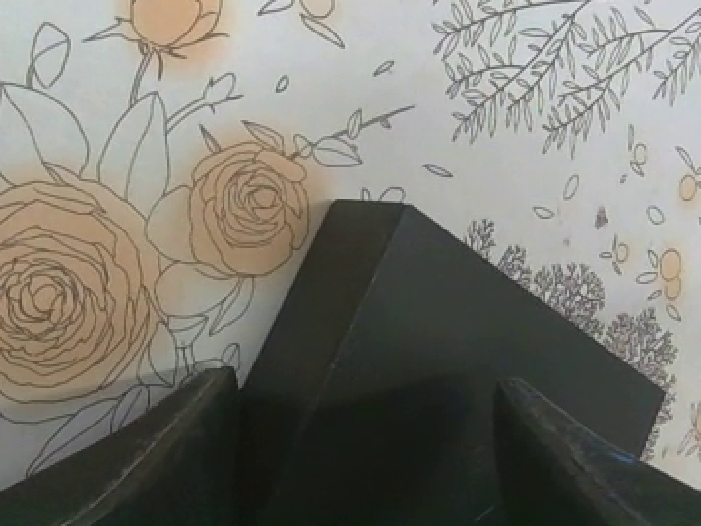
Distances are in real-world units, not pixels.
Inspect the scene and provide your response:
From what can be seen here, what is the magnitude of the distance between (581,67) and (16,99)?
0.14 m

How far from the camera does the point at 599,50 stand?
0.670 feet

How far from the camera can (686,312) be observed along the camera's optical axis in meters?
0.24

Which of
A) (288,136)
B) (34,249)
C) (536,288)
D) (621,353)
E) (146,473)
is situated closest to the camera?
(146,473)

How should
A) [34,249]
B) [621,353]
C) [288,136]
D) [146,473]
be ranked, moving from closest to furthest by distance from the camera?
[146,473] → [34,249] → [288,136] → [621,353]

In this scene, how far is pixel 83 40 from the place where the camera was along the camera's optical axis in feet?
0.43

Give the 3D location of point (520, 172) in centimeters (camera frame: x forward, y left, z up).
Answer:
(19.2, -4.2, 2.2)

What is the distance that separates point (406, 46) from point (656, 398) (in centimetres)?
10.7

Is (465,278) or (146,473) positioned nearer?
(146,473)

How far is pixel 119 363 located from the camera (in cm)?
14.0

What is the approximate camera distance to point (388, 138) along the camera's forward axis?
169mm

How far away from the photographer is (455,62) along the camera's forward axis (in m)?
0.18

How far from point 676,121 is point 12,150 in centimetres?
18.2

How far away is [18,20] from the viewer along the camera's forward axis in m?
0.13

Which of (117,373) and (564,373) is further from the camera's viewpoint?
(564,373)

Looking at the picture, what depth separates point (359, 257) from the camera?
14.4 centimetres

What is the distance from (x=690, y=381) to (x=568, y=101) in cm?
10.6

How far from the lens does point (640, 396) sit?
18.9 cm

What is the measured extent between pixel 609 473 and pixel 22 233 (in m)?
0.10

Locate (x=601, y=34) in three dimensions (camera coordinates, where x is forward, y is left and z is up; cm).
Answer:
(20.4, -6.6, 6.0)

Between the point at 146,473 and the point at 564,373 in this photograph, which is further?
the point at 564,373

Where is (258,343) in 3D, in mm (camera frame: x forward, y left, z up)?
(156, 18, -16)

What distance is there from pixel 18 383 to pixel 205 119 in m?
0.06
